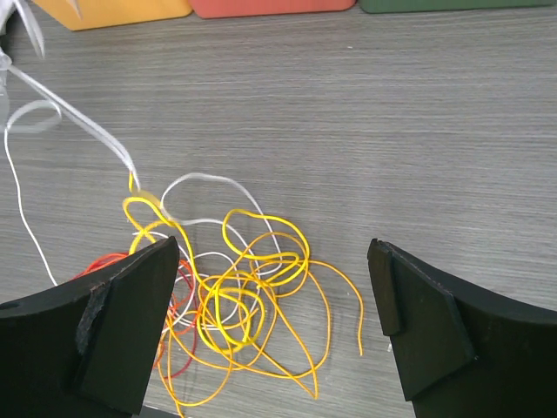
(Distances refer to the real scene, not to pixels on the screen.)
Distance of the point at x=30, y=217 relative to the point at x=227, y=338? 27.9cm
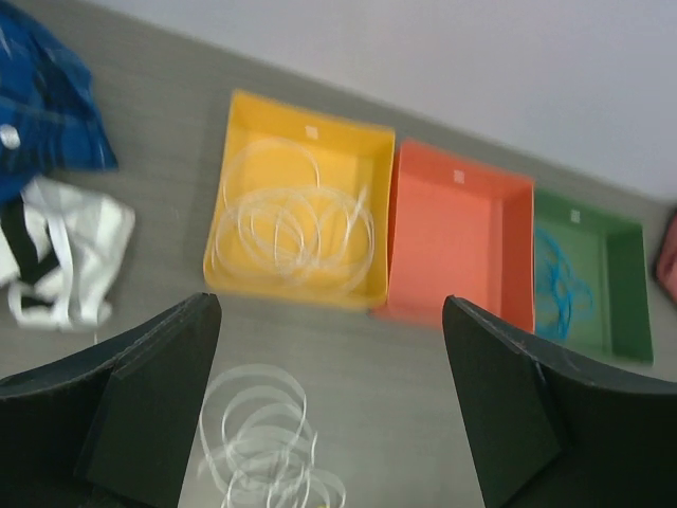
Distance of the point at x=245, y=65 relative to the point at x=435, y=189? 28.6cm
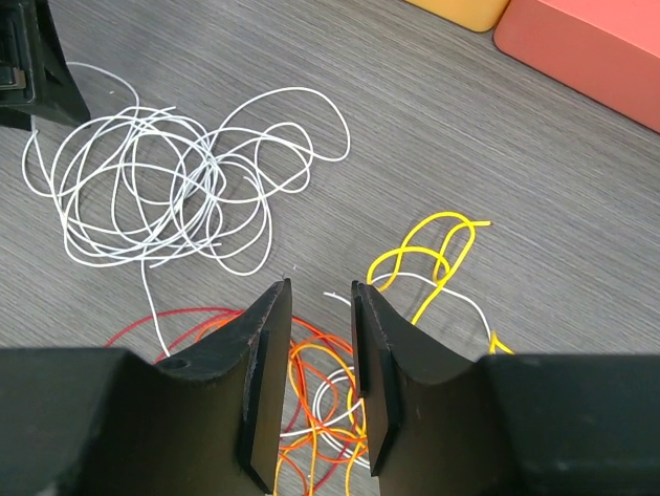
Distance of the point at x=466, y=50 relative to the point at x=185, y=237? 26.6cm
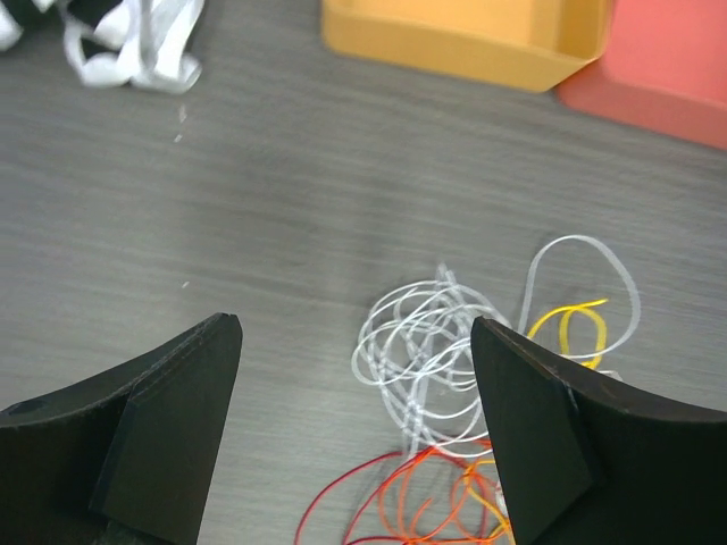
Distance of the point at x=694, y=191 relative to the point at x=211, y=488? 44.1cm
